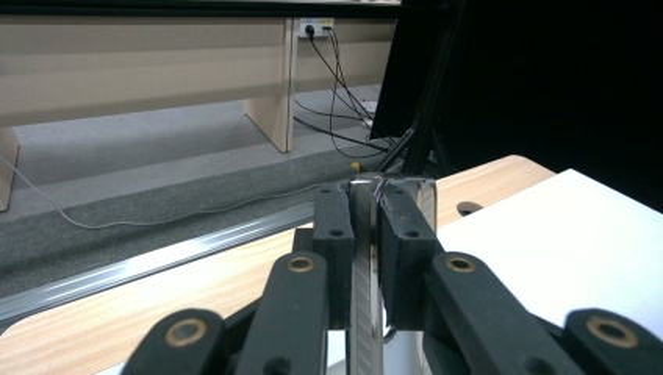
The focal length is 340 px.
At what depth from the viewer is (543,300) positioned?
1.176 feet

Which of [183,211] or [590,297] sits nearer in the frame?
[590,297]

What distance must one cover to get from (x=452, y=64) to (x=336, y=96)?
0.684 meters

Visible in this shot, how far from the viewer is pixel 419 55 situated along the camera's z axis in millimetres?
1350

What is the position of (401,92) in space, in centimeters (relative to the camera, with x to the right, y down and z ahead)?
(30.8, -40.7, 146.3)

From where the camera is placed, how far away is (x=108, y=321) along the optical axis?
316 millimetres

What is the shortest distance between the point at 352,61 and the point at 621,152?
1109 millimetres

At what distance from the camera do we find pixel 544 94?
43.06 inches

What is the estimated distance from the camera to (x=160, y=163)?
1.621 metres

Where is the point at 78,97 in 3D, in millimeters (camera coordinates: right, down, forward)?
(-913, -326, 1220)

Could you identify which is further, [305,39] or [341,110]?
[341,110]

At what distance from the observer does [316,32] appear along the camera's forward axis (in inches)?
57.07

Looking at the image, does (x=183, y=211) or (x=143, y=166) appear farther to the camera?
(x=143, y=166)

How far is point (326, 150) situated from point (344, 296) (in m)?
1.788

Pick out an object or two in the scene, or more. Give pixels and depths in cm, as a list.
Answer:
- thin case [368, 258]: 9.9 cm

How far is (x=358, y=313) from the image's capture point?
9.5 centimetres

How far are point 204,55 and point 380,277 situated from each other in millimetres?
1441

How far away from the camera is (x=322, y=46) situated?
1509 millimetres
